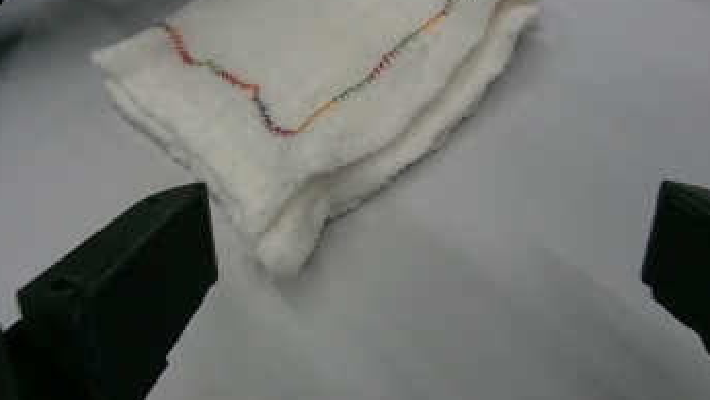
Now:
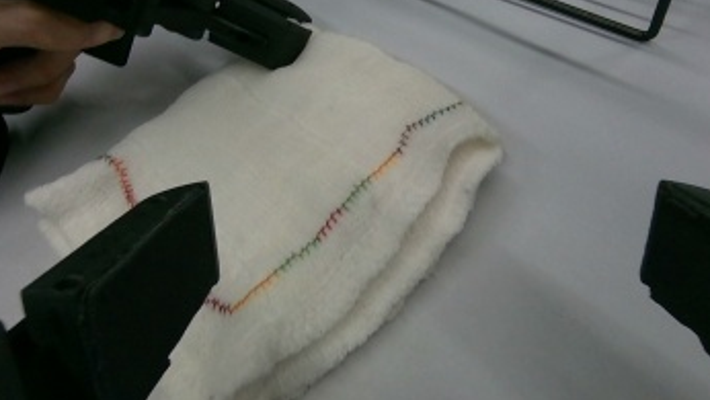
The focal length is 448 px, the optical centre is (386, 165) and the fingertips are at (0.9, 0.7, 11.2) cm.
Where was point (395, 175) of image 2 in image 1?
[441, 29]
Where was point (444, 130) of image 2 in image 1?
out of view
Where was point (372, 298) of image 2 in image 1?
[421, 125]
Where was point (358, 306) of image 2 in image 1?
[408, 131]
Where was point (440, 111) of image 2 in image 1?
out of view
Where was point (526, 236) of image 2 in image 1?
[559, 86]
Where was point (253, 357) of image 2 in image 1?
[320, 156]
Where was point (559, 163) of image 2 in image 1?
[590, 28]
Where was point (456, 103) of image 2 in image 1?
out of view
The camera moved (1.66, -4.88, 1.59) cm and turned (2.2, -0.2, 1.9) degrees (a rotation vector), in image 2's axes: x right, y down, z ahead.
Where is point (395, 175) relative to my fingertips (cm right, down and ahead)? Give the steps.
In image 1: (441, 29)
Lens distortion: small
Without the rotation = (441, 29) rotated by (-2.2, 0.2, -1.9) degrees = (438, 46)
Parallax in y = 46 - 175 = -129 px
Pixels from centre = 46 - 165 = -119 px
Depth = (focal length * move down - pixels from centre * move ahead) / parallax = (448 * (-4.88) - (-119) * 1.59) / (-129) = (-2186.24 - (-189.21)) / (-129) = -1997.03 / (-129) = 15.5 cm
Right of the camera = (x - centre x) * depth / focal length = (395 - 386) * 15.5 / 448 = 0.3 cm
Down from the camera = (y - centre y) * depth / focal length = (175 - 165) * 15.5 / 448 = 0.3 cm
From the fingertips = (right, down, depth) - fingertips = (0.3, 0.3, 15.5) - (0.9, 0.7, 11.2) = (-0.6, -0.4, 4.3) cm
Between the fingers? no
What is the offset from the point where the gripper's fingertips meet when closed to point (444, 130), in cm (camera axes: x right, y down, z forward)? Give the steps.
In image 1: out of view, so can't triangulate
Depth: about 15.6 cm
Right of the camera = (x - centre x) * depth / focal length = (444 - 386) * 15.6 / 448 = 2.0 cm
Down from the camera = (y - centre y) * depth / focal length = (130 - 165) * 15.6 / 448 = -1.2 cm
From the fingertips = (right, down, depth) - fingertips = (2.0, -1.2, 15.6) - (0.9, 0.7, 11.2) = (1.1, -1.9, 4.4) cm
Between the fingers? no
